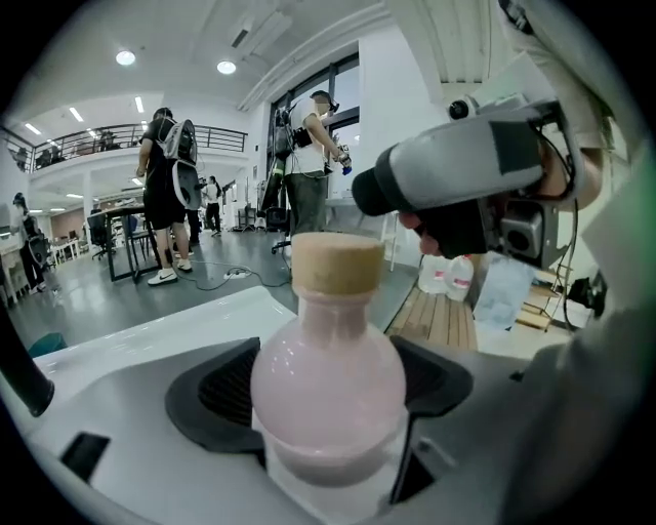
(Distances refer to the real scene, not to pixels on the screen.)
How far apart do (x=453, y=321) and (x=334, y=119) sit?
413.0cm

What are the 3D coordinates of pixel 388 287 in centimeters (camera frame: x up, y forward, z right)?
(-24.3, 143.1, 59.1)

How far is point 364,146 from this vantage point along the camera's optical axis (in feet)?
7.367

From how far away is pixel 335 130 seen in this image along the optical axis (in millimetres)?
2882

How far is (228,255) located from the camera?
2.066 meters

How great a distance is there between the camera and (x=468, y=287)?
1.453 m

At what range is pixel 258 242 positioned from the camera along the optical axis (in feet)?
9.951

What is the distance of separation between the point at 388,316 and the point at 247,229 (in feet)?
17.001

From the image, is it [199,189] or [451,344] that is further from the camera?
[199,189]

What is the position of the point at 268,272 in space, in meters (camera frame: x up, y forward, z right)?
(-0.103, 1.586, -0.635)

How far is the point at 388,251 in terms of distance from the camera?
7.358 feet

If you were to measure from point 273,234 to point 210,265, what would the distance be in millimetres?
2504

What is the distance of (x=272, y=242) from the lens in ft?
9.961

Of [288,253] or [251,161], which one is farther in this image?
[251,161]

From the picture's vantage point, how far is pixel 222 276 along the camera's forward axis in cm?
140.1

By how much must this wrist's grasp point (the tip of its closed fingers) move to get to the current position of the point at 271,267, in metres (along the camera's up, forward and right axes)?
(0.000, 1.623, -0.664)

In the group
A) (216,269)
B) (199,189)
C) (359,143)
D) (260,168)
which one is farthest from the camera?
(260,168)

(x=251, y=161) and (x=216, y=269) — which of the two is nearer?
(x=216, y=269)

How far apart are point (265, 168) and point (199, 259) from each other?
4.092m

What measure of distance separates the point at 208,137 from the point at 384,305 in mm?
6814

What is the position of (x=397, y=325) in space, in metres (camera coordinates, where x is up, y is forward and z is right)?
(-0.454, 1.016, 0.498)

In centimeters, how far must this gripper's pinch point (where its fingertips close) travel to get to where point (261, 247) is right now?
276.8

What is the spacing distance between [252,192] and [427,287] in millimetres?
5581

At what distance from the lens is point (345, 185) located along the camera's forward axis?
10.113 ft

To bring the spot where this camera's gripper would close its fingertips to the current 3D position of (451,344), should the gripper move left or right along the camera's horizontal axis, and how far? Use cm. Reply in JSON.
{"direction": "right", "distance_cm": 91.4}

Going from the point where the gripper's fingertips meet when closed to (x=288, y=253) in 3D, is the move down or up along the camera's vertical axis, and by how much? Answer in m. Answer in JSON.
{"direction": "up", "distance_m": 0.185}

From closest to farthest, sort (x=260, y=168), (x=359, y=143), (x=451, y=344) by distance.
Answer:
(x=451, y=344) → (x=359, y=143) → (x=260, y=168)
